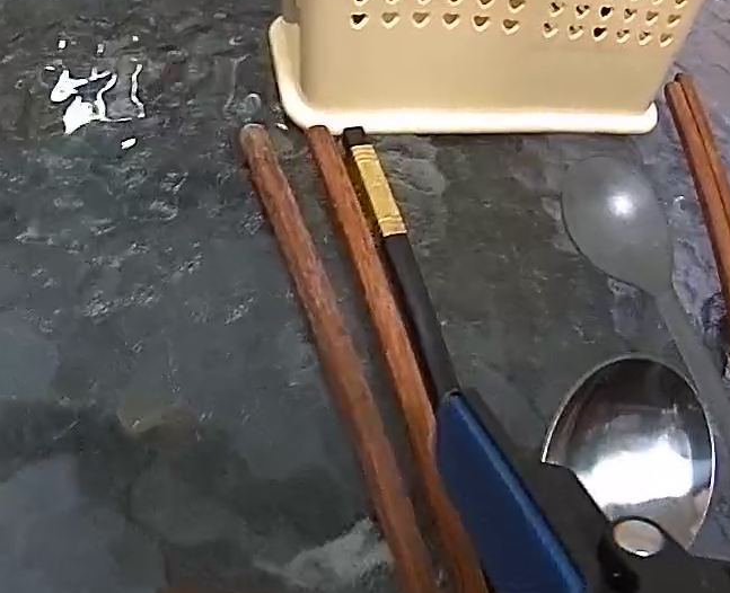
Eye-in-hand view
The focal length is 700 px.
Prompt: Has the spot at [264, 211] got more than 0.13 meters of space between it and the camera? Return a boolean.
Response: True

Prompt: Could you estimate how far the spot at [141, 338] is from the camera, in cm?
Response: Close to 15.3 centimeters.

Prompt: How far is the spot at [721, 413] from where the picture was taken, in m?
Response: About 0.166 meters from the camera.

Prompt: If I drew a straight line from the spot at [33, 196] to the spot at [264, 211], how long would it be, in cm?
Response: Just about 6.4 centimeters.

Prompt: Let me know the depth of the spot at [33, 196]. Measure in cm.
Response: Maybe 17.1 centimeters.

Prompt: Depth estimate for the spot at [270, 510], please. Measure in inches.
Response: Close to 5.4 inches.

